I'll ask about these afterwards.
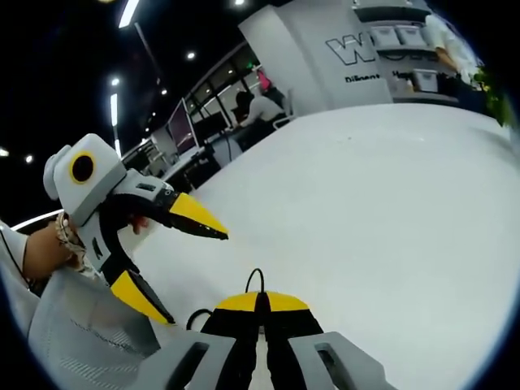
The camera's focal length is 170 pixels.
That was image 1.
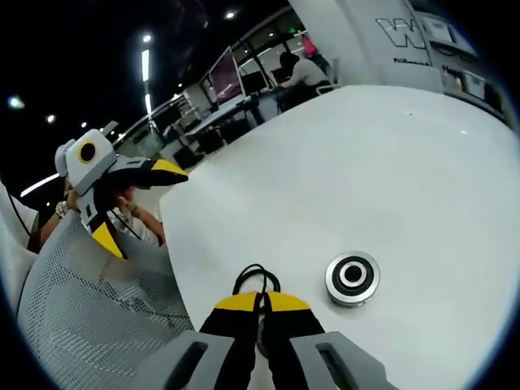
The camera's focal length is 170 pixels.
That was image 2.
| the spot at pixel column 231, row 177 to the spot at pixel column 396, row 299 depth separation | 0.258 m |
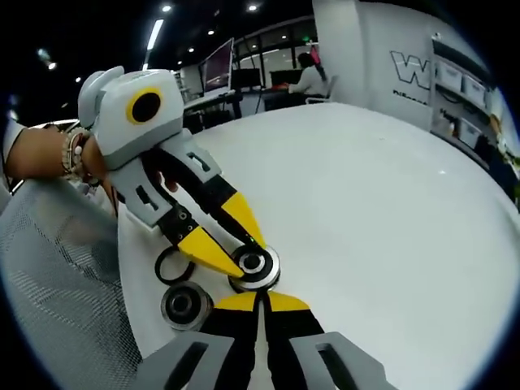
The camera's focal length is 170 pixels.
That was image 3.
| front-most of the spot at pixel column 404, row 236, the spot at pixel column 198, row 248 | the spot at pixel column 198, row 248 |
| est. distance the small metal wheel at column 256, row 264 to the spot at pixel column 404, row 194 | 0.233 m |
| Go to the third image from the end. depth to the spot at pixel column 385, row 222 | 0.167 m |
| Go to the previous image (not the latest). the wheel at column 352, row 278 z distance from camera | 0.100 m |
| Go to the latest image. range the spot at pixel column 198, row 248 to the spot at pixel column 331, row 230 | 0.126 m |
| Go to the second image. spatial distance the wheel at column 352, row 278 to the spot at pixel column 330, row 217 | 0.082 m |
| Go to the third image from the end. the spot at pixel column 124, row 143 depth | 3.366 m |
